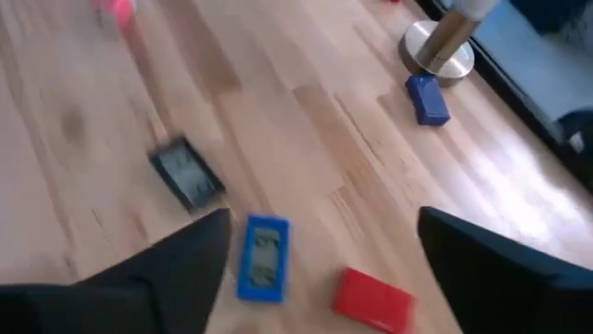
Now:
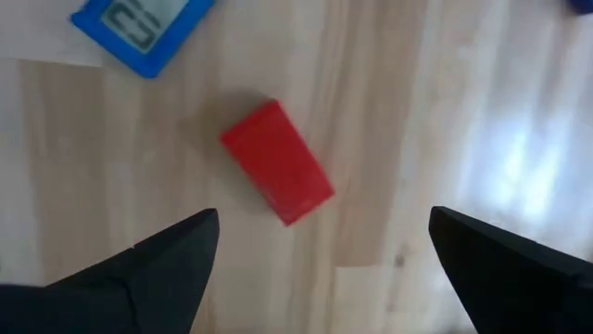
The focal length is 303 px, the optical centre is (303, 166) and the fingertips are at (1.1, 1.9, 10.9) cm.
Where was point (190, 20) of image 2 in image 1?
[285, 259]
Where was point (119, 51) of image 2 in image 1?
[263, 297]
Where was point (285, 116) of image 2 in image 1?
[359, 271]
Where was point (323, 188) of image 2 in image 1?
[403, 298]
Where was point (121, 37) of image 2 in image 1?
[260, 289]
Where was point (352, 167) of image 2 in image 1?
[408, 276]
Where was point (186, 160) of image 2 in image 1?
out of view
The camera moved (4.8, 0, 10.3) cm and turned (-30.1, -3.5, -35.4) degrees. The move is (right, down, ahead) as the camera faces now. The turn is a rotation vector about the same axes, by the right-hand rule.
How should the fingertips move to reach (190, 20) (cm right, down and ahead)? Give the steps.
In image 1: (285, 259)
Lens distortion: small
Corrected for the turn = (285, 259) rotated by (30.1, 3.5, 35.4) degrees = (301, 84)
Shift in x = 301 - 190 = 111 px
Pixels from centre = 301 - 303 = -2 px
Depth = (focal length * move right - pixels from centre * move ahead) / shift = (303 * 4.8 - (-2) * 10.3) / 111 = (1454.4 - (-20.6)) / 111 = 1475 / 111 = 13.3 cm
Right of the camera = (x - centre x) * depth / focal length = (190 - 303) * 13.3 / 303 = -5.0 cm
Down from the camera = (y - centre y) * depth / focal length = (20 - 166) * 13.3 / 303 = -6.4 cm
From the fingertips = (right, down, depth) - fingertips = (-5.0, -6.4, 13.3) - (1.1, 1.9, 10.9) = (-6.1, -8.3, 2.4) cm
If I closed now, would that point be between the fingertips? no
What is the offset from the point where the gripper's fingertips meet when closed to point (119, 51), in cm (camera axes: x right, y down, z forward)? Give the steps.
In image 1: (263, 297)
Lens distortion: small
Corrected for the turn = (263, 297) rotated by (30.1, 3.5, 35.4) degrees = (265, 101)
Shift in x = 265 - 119 = 146 px
Pixels from centre = 265 - 303 = -38 px
Depth = (focal length * move right - pixels from centre * move ahead) / shift = (303 * 4.8 - (-38) * 10.3) / 146 = (1454.4 - (-391.4)) / 146 = 1845.8 / 146 = 12.6 cm
Right of the camera = (x - centre x) * depth / focal length = (119 - 303) * 12.6 / 303 = -7.7 cm
Down from the camera = (y - centre y) * depth / focal length = (51 - 166) * 12.6 / 303 = -4.8 cm
From the fingertips = (right, down, depth) - fingertips = (-7.7, -4.8, 12.6) - (1.1, 1.9, 10.9) = (-8.8, -6.7, 1.7) cm
If I closed now, would that point be between the fingertips? no
